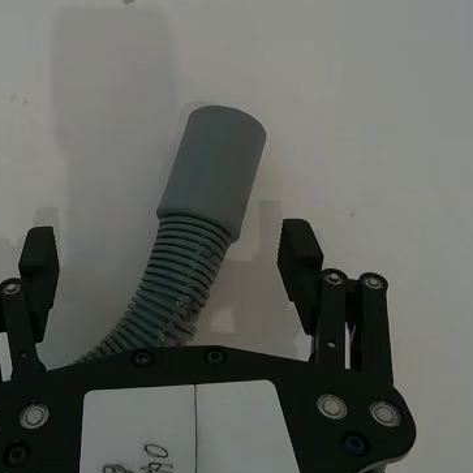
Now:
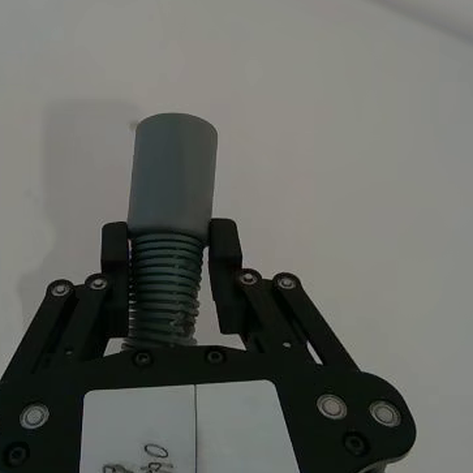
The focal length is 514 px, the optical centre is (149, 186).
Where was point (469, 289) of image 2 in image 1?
out of view
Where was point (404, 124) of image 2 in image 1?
out of view
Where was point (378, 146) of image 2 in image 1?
[415, 21]
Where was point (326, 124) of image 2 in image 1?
[351, 1]
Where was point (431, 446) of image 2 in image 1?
out of view
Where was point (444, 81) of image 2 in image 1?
out of view
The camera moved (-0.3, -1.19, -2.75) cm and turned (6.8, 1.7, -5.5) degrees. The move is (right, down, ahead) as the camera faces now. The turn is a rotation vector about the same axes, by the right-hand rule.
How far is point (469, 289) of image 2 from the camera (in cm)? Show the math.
In image 1: out of view, so can't triangulate
Estimated depth ≈ 20.9 cm
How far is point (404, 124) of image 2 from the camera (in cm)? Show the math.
In image 1: out of view, so can't triangulate
Estimated depth ≈ 23.7 cm
